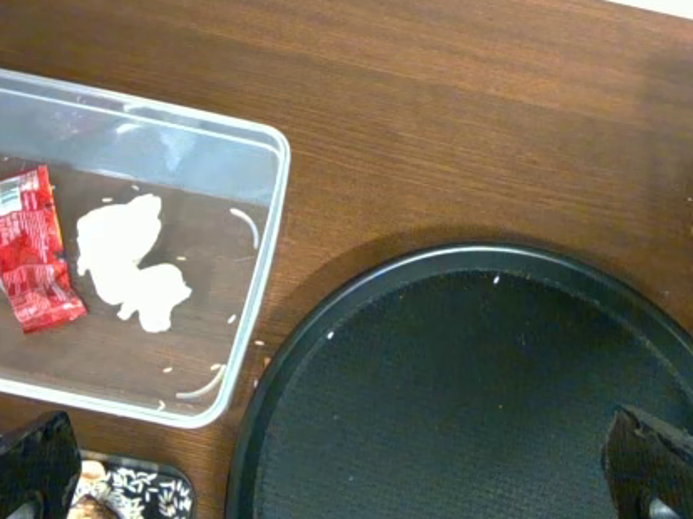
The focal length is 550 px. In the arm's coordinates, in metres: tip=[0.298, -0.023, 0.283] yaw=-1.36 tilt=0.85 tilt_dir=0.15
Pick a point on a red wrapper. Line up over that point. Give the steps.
Red wrapper: pixel (19, 218)
Where the gripper would land: (311, 462)
Offset right in the picture ≈ -0.217 m
Offset up in the picture ≈ 0.160 m
Picture right, in the arm's axes = (cos(yaw), sin(yaw)) = (cos(-1.36), sin(-1.36)) = (0.209, -0.978)
Picture up, in the arm's axes = (-sin(yaw), cos(yaw)) = (0.978, 0.209)
Move = offset right · picture right + offset up · picture up = -0.217 · (0.209, -0.978) + 0.160 · (0.978, 0.209) = (0.111, 0.246) m
New position = tip + move = (0.298, -0.023) + (0.111, 0.246) = (0.409, 0.223) m
Length of the move = √(0.111² + 0.246²) = 0.270 m
Already lined up (within 0.02 m)? 0.270 ≥ 0.02, so no
